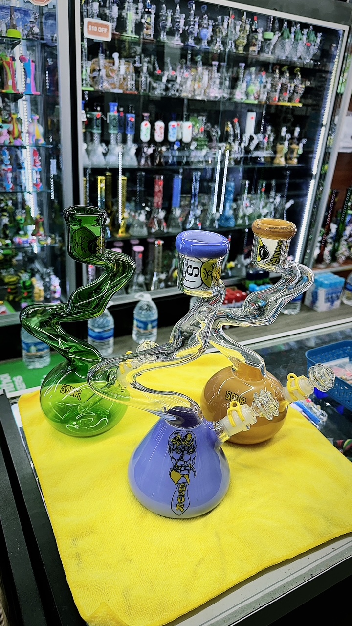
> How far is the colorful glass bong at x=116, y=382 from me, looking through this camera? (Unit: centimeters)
approximately 72.3cm
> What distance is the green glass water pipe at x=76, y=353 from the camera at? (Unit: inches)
approximately 31.7in
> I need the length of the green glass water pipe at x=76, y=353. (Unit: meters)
approximately 0.287m
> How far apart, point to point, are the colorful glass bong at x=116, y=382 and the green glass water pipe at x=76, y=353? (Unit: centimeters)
approximately 10.5cm
